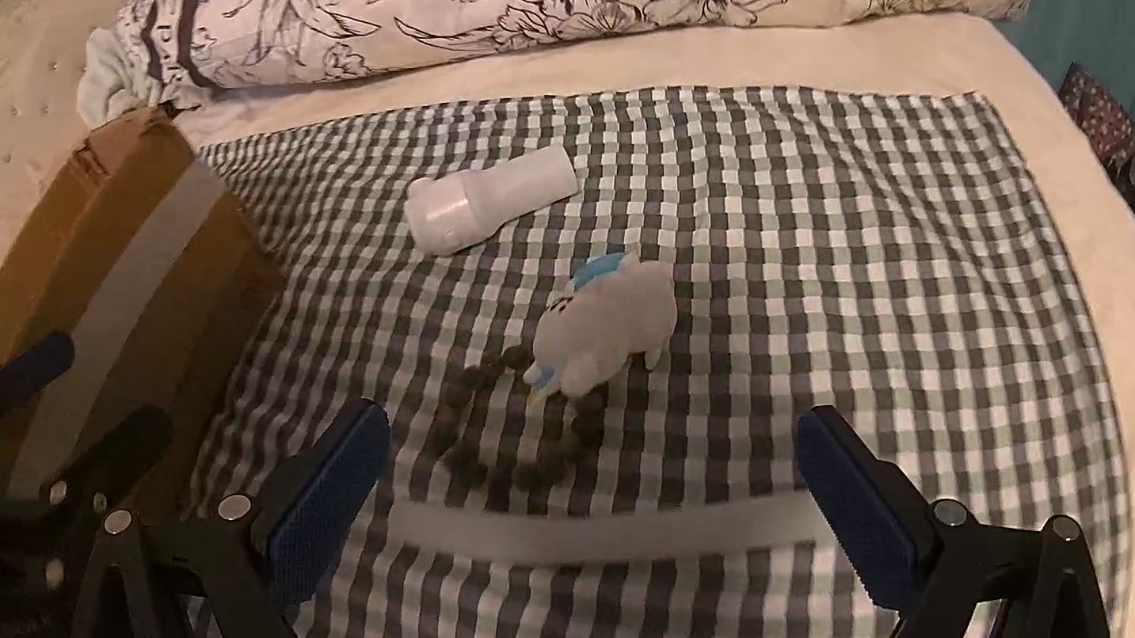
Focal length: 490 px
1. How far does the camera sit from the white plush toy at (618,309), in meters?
Roughly 0.20 meters.
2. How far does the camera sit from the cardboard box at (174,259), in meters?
Roughly 0.20 meters.
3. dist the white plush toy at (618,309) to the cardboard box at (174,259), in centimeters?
24 centimeters or so.
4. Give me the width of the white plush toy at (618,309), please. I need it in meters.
I'd put it at 0.05 meters.
